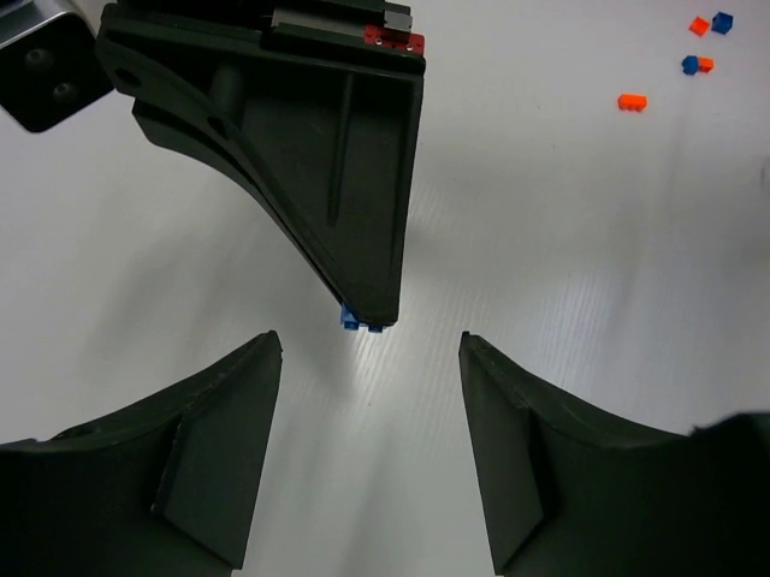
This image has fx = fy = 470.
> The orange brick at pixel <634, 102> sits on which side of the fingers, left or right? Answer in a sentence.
Horizontally, the orange brick at pixel <634, 102> is offset from the gripper to the right.
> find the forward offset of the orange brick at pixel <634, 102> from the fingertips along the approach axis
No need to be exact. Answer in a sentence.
The approach-axis offset between the TCP and the orange brick at pixel <634, 102> is 0.32 m.
